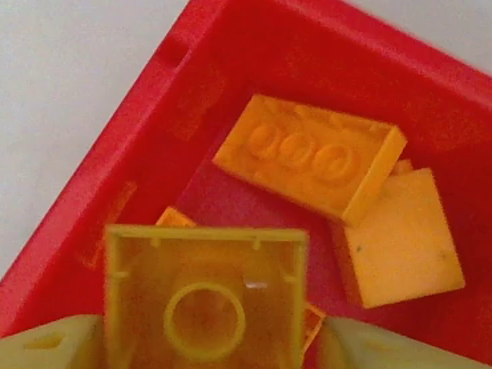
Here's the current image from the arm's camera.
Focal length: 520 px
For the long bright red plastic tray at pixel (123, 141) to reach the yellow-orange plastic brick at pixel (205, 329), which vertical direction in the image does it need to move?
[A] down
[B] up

A

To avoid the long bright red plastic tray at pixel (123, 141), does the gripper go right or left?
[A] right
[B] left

A

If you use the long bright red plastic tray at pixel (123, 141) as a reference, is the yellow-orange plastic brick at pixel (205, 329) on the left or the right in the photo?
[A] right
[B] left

A

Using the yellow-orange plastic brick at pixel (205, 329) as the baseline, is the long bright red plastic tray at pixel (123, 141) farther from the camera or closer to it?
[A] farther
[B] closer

A

